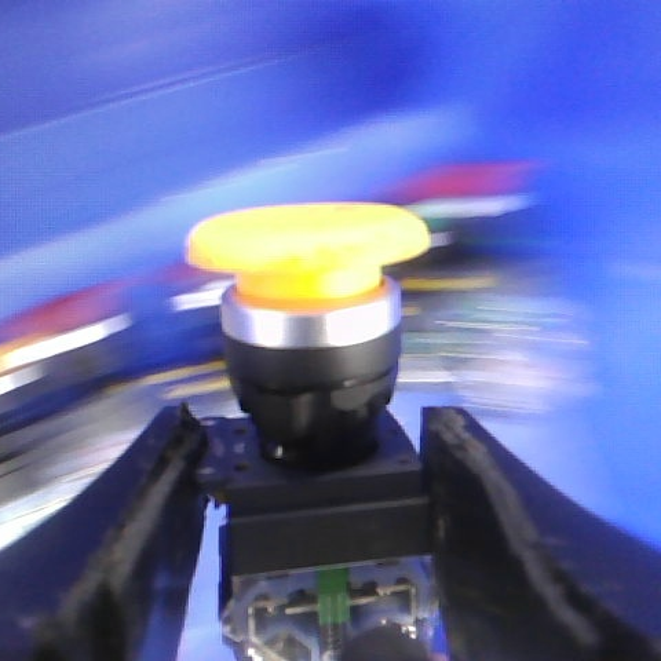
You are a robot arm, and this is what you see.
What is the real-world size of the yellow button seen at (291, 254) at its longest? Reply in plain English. I make the yellow button seen at (291, 254) about 0.034 m.
